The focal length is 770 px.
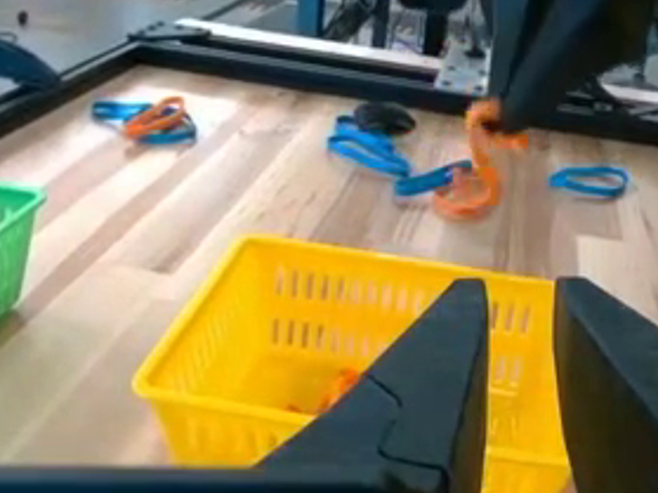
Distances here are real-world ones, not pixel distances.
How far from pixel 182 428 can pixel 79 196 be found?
0.277 metres

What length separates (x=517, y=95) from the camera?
0.273m

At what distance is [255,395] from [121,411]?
0.178ft

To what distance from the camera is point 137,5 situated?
4204 millimetres

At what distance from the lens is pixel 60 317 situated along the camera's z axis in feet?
1.303

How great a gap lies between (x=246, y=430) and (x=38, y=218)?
27.1cm

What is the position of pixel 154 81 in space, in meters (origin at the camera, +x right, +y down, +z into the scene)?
(-0.152, -0.148, 0.707)

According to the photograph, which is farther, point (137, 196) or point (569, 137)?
point (569, 137)

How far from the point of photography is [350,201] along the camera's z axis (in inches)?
20.54

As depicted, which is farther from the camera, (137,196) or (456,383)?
(137,196)

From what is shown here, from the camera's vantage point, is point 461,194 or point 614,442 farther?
point 461,194

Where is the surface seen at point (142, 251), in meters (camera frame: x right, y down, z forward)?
(-0.102, 0.002, 0.454)

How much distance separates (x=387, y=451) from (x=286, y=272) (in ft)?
0.967

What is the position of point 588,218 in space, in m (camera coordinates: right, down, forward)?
(0.182, -0.019, 0.518)

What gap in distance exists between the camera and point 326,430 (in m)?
0.065

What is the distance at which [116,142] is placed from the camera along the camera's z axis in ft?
1.908

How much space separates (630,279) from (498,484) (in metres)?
0.240

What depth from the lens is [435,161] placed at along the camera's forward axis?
0.592 meters

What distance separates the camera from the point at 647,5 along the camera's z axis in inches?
10.76

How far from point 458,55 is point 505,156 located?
0.213 m

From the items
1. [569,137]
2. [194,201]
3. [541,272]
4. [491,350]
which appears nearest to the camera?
[491,350]

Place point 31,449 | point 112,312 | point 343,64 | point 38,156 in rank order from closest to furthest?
point 31,449
point 112,312
point 38,156
point 343,64

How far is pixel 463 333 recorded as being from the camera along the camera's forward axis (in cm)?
8.4
